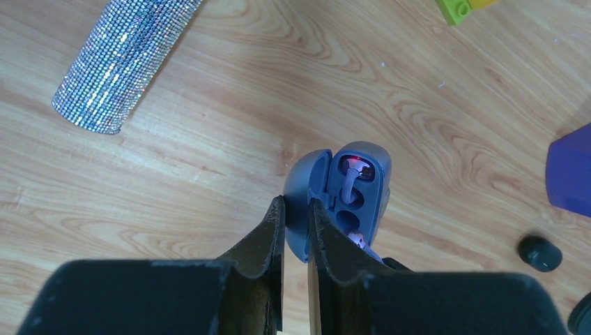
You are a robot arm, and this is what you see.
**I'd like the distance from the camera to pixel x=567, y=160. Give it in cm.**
Roughly 32.6 centimeters

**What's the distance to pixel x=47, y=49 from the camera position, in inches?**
Roughly 7.8 inches

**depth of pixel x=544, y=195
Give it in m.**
Roughly 0.368 meters

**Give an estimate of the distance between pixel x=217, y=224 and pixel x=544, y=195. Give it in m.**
Roughly 0.390 meters

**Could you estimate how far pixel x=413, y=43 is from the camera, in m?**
Roughly 0.256 meters

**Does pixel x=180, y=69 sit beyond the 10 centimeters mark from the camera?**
Yes

